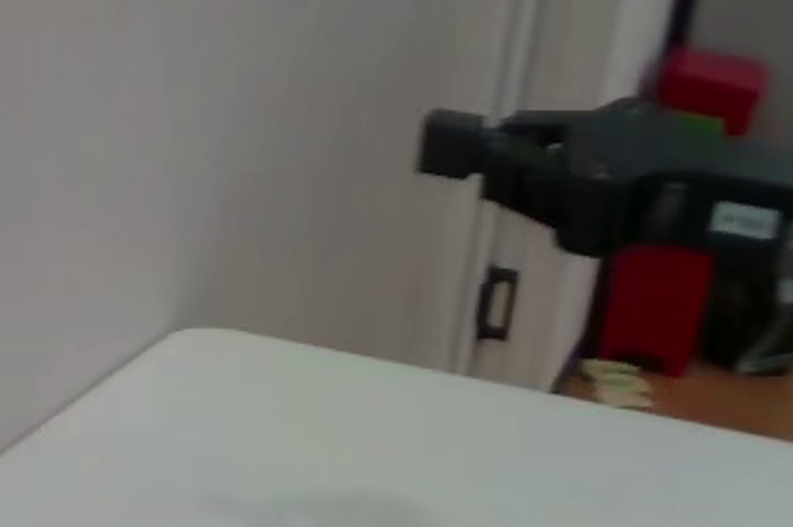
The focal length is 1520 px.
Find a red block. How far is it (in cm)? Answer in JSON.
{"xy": [706, 84], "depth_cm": 274.0}
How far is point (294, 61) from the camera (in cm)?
88.0
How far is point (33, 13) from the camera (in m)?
0.582
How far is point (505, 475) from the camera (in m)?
0.658
